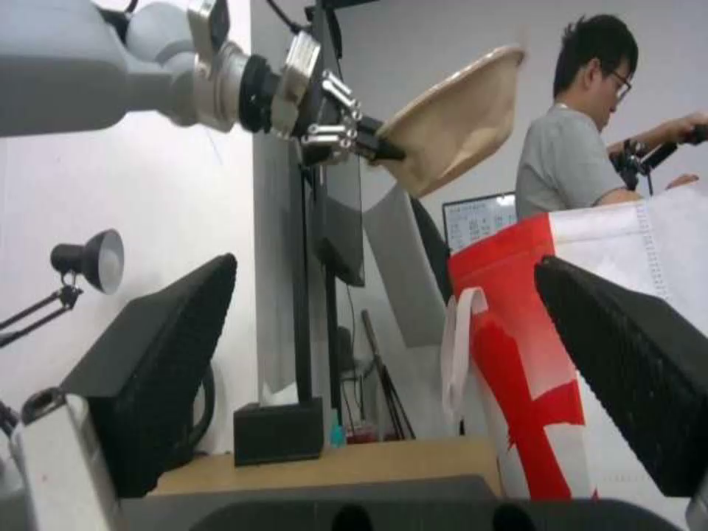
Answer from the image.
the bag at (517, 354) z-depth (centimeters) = 35.0
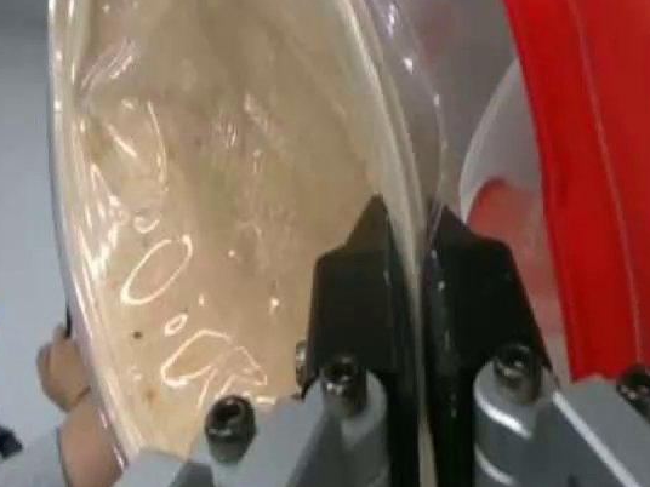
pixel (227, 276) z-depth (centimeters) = 22.3
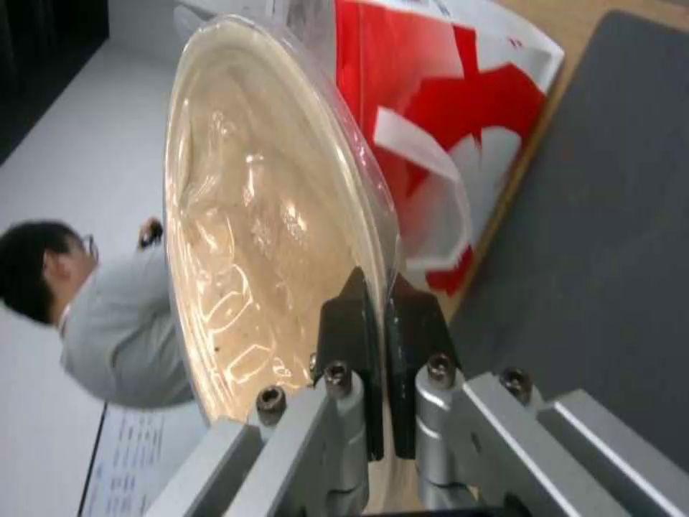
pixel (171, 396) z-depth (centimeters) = 97.8
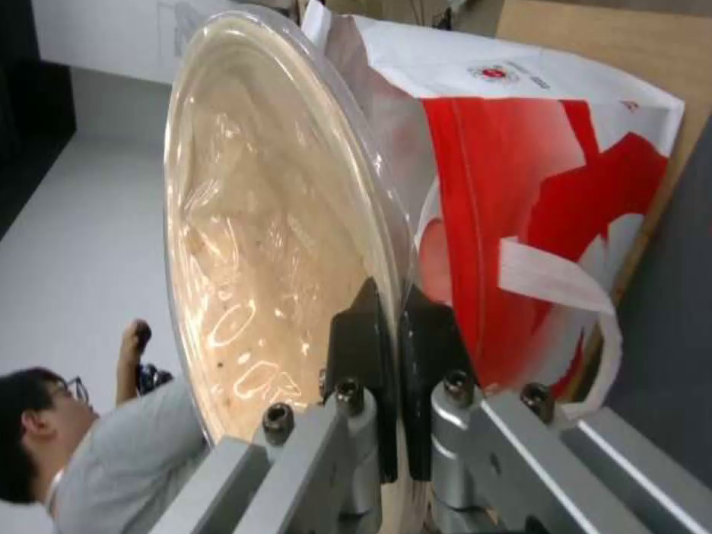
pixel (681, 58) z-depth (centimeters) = 35.0
